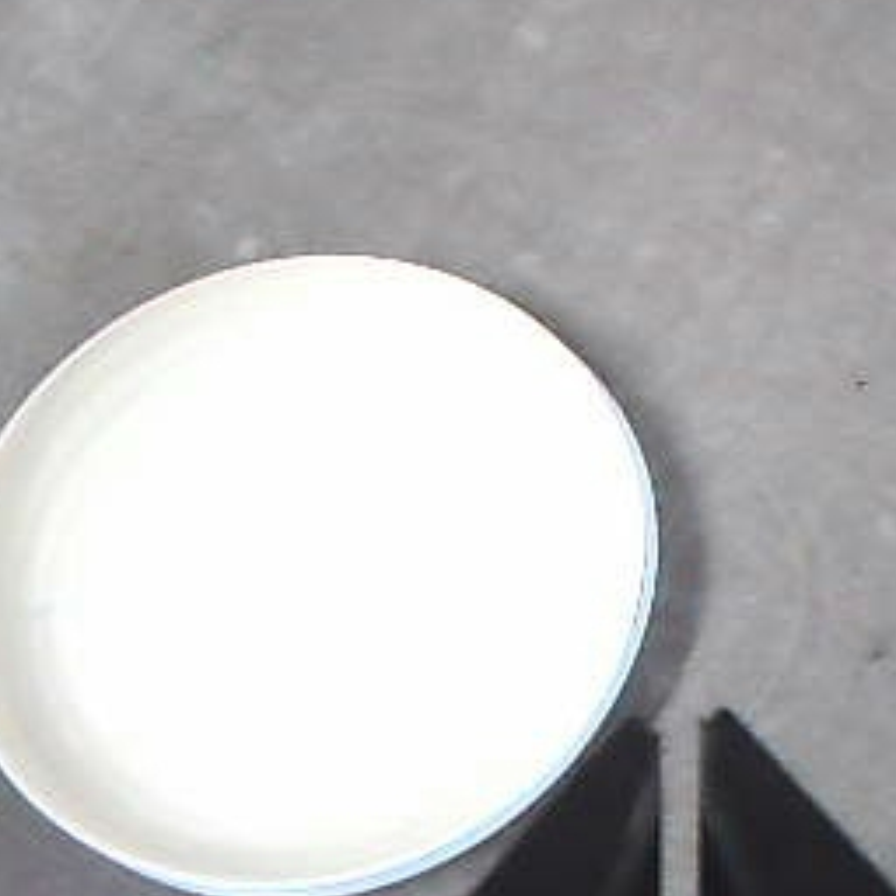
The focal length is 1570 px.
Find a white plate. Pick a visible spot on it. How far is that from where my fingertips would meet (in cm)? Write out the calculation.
Where the fingertips would meet: pixel (684, 769), depth ≈ 12.3 cm
White plate: pixel (306, 551), depth ≈ 49.3 cm
Forward = object depth - fingertip depth = 49.3 - 12.3 = 37.0 cm
Right of the fingertips ≈ -11.5 cm
Down from the fingertips ≈ 2.1 cm
Straight-line distance = √(forward² + right² + down²) = √(37.0² + (-11.5)² + 2.1²) = 38.8 cm
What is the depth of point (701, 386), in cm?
52.0
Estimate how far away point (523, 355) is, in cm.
50.8
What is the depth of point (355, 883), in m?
0.426
